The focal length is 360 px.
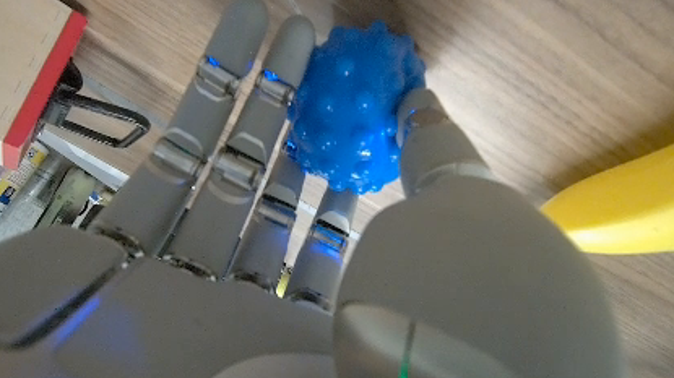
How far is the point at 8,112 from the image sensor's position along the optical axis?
191 millimetres

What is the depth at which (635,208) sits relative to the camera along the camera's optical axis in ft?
0.474

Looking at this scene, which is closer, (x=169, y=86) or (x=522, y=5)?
(x=522, y=5)

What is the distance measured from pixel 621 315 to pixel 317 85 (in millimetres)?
297

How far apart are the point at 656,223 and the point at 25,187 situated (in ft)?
3.959

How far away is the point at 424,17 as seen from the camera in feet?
0.473

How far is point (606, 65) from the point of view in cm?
13.4

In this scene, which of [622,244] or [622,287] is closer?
[622,244]

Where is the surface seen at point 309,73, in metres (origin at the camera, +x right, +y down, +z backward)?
(-0.010, -0.038, -0.129)

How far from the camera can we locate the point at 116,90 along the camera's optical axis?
307 mm

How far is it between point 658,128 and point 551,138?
1.38 inches

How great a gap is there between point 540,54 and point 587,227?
7.3 cm

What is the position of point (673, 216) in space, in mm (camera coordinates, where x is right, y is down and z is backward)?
(117, 9, -134)

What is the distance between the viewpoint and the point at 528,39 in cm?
13.7

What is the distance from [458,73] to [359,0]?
0.051 meters

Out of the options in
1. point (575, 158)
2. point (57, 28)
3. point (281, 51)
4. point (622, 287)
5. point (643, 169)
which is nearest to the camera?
point (281, 51)

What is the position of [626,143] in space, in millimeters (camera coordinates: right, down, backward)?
(118, -17, -157)

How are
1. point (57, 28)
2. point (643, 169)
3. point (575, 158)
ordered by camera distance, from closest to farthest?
point (643, 169) < point (575, 158) < point (57, 28)

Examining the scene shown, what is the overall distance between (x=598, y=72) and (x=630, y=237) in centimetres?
6.2

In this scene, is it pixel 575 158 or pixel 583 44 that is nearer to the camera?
pixel 583 44

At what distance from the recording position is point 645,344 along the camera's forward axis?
0.310 metres

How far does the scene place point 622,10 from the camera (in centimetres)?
11.8

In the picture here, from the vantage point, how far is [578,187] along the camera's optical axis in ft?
0.578
